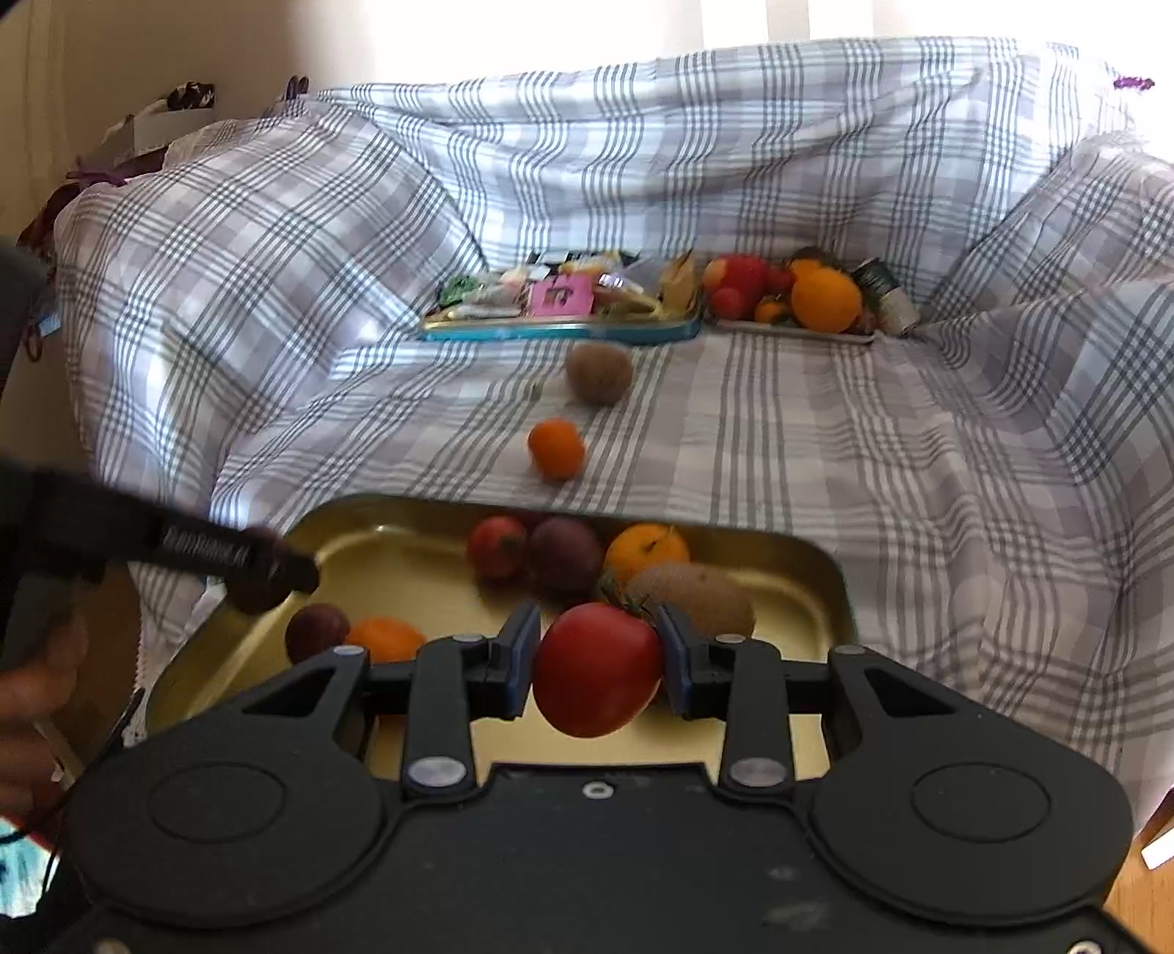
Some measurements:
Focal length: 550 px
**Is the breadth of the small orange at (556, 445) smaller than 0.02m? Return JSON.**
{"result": false}

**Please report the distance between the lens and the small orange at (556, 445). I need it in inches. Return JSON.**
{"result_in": 13.5}

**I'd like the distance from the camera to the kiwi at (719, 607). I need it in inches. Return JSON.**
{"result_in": 8.5}

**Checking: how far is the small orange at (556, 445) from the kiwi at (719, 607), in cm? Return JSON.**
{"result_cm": 16.5}

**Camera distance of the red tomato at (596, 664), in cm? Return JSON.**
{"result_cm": 11.9}

